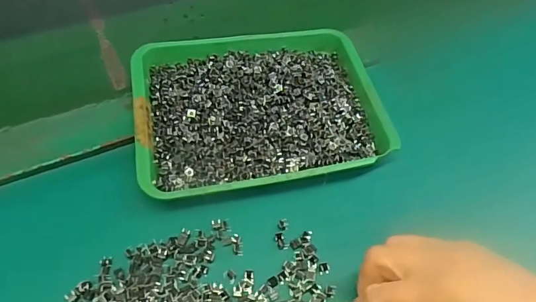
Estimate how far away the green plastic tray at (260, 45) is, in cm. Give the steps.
Edge pixels: (135, 154), (397, 131)
Real size ≈ 23.9 cm
Apparent size = √((397 - 135)² + (154 - 131)²) = 263 px
Focal length ≈ 410 px
Distance = focal length · real size / apparent size = 410 · 23.9 / 263 = 37.3 cm
